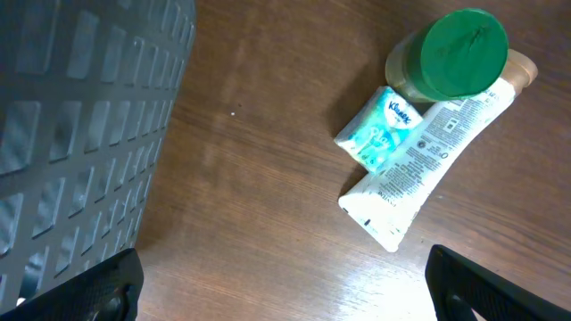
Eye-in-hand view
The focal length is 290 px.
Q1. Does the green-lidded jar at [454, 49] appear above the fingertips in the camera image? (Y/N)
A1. Y.

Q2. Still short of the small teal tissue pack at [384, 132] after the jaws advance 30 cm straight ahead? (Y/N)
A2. N.

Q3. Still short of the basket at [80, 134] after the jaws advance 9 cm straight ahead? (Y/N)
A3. N.

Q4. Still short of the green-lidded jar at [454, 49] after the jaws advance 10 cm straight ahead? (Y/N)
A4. Y.

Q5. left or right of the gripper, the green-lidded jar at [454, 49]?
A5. Right.

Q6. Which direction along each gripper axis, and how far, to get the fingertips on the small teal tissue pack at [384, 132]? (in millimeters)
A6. 95 mm right / 25 mm down / 191 mm forward.

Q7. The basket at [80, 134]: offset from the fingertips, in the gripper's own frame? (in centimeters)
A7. 9.3 cm left / 2.6 cm up / 5.2 cm forward.

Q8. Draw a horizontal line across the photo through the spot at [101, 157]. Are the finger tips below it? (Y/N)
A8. Y.

